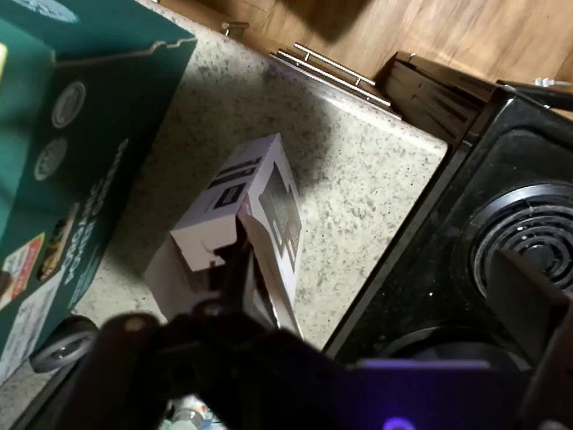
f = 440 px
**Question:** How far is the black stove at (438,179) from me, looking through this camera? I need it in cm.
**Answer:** 54.5

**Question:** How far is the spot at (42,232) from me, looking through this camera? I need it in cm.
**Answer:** 36.4

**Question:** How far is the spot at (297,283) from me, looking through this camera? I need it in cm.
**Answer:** 63.1

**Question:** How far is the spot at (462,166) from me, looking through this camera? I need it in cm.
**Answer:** 50.2

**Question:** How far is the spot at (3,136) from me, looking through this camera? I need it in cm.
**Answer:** 27.2

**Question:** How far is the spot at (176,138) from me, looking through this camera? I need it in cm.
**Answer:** 56.0

